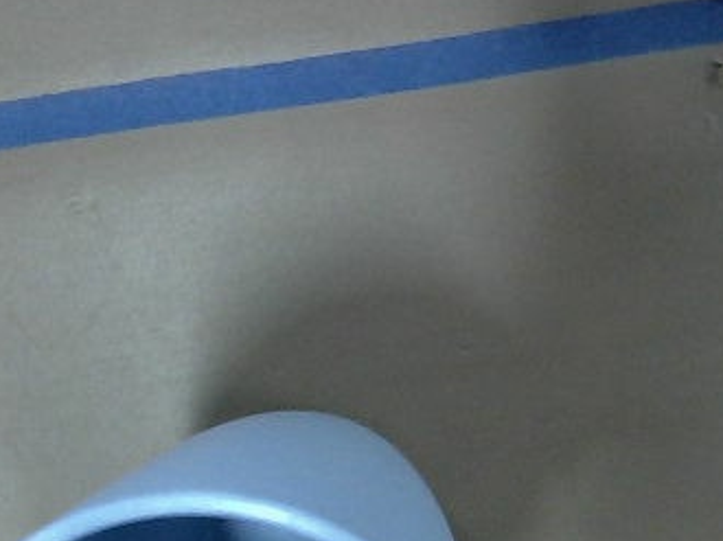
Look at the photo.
Q: Depth reading at the spot at [511, 412]? Report lengths in inches.
A: ~9.1 inches
Q: Depth reading at the spot at [259, 97]? Report lengths in inches.
A: ~8.8 inches
Q: Depth reading at the spot at [531, 336]? Report lengths in inches.
A: ~9.0 inches
